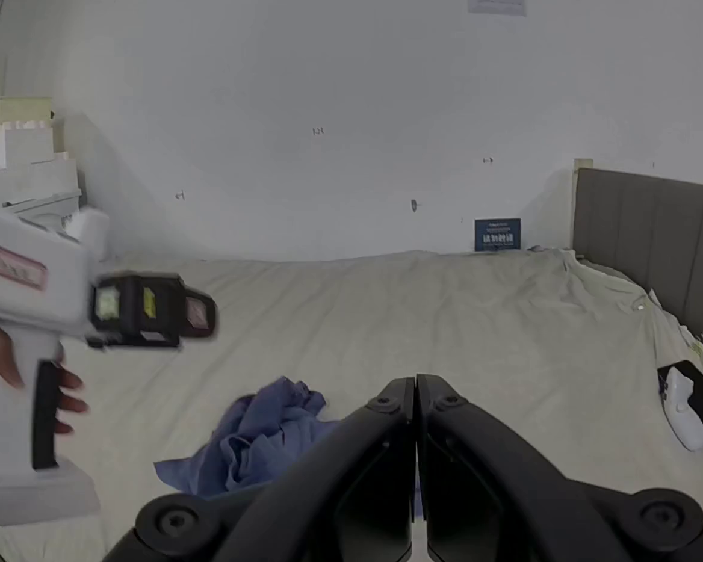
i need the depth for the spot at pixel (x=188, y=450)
Maybe 16.8 in.
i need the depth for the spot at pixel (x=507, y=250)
Maybe 44.7 in.
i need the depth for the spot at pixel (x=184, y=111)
Maybe 47.4 in.
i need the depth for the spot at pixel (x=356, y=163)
Maybe 45.7 in.
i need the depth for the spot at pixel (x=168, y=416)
Maybe 19.1 in.
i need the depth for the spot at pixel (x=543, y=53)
Maybe 34.8 in.
